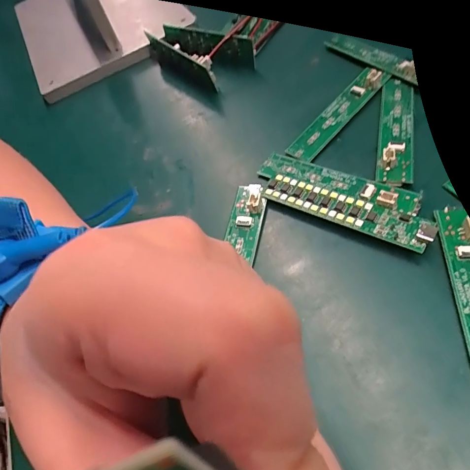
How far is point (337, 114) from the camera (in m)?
0.220
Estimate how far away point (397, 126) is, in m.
0.202
